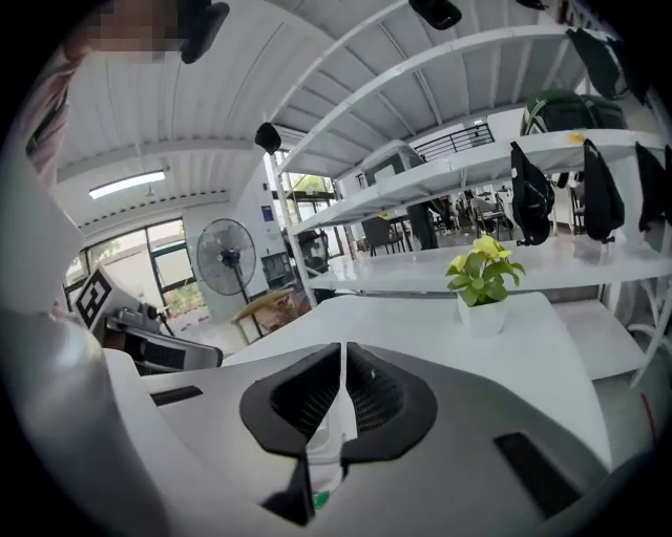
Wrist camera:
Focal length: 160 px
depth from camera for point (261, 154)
211.3 centimeters
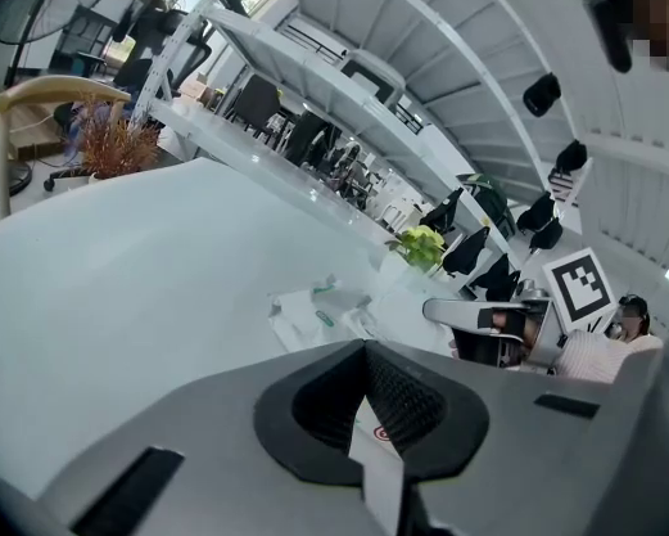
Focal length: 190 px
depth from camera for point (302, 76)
56.9 centimeters
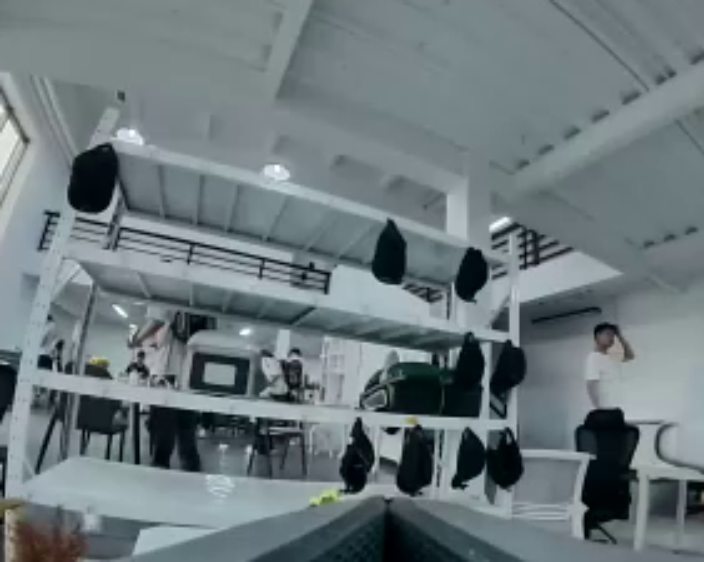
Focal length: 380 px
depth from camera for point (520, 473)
147.5 centimeters
